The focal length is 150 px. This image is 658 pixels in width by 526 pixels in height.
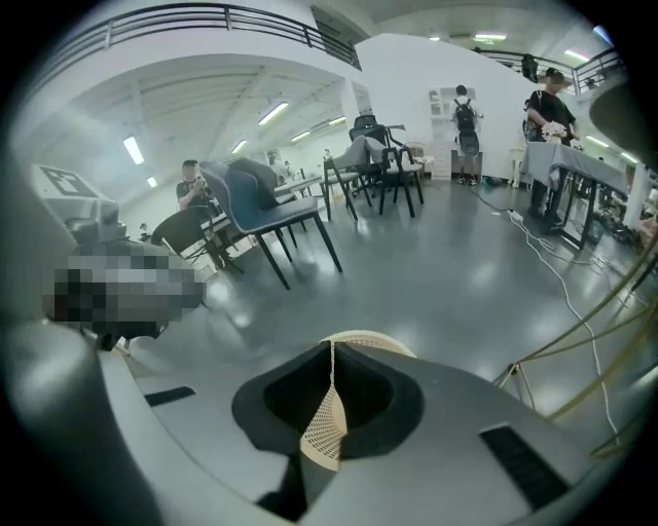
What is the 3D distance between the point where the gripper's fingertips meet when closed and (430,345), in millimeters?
600

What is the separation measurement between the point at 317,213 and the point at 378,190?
205.5 cm

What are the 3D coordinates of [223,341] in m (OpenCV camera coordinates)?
(-0.597, 0.436, 0.702)

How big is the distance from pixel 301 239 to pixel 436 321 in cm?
129.7

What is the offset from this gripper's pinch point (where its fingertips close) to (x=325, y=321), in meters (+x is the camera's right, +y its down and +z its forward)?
(-0.023, 0.221, 0.596)

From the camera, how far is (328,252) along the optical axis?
1200 mm

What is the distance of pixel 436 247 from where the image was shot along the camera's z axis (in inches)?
37.01

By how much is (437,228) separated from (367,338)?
122.4 cm

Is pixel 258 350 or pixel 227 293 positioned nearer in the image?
pixel 258 350

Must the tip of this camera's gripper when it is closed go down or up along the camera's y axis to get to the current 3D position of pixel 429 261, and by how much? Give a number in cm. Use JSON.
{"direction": "up", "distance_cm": 6.1}

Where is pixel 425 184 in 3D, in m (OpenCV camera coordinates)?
(1.705, -1.435, 2.415)

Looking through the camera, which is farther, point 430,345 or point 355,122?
point 355,122

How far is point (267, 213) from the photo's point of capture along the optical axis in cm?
86.9

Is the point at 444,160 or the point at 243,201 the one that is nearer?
the point at 243,201

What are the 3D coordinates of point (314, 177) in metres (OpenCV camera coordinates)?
(-0.271, -1.312, 2.195)

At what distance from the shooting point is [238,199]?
73.5cm

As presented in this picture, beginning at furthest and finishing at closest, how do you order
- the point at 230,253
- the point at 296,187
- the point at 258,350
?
the point at 296,187, the point at 230,253, the point at 258,350

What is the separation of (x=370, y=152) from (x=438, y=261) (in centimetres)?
117.5

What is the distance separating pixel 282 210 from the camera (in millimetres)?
832

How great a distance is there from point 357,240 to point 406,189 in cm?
67.9

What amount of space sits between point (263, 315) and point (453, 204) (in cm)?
213.6

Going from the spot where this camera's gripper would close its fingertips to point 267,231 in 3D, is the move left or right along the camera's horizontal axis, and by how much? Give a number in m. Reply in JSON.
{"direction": "left", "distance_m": 0.299}

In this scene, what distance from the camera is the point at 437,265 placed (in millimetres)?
808

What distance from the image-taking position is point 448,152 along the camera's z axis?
2199 millimetres

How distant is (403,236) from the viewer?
113.1 cm

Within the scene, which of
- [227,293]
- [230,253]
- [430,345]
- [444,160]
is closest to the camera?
[430,345]

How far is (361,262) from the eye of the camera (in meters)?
0.997
